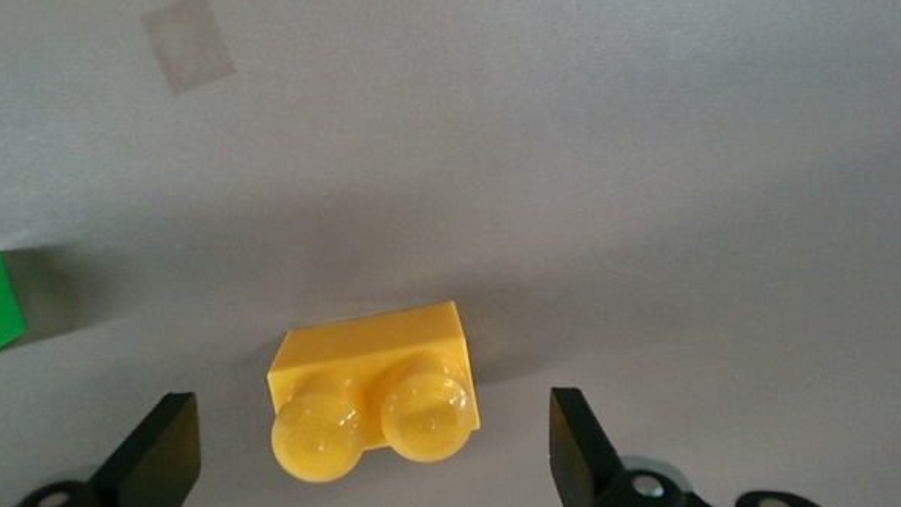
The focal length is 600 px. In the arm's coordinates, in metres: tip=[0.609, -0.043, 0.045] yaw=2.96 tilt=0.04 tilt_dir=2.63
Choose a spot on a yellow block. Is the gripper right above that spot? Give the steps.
Yellow block: pixel (384, 378)
Going straight down, the gripper lands at: (378, 381)
Error right in the image ~ 0.002 m
Error up in the image ~ -0.002 m
Image right, in the arm's axes = (cos(yaw), sin(yaw)) = (cos(2.96), sin(2.96)) = (-0.984, 0.181)
Image up, in the arm's axes = (-sin(yaw), cos(yaw)) = (-0.181, -0.984)
Move = error right * image right + error up * image up = 0.002 * (-0.984, 0.181) + (-0.002) * (-0.181, -0.984) = (-0.002, 0.002) m
Goal = tip + move = (0.609, -0.043) + (-0.002, 0.002) = (0.607, -0.041) m
Distance to move = sqrt((-0.002)**2 + 0.002**2) = 0.003 m
Lined up (within 0.02 m)? 0.003 < 0.02, so yes
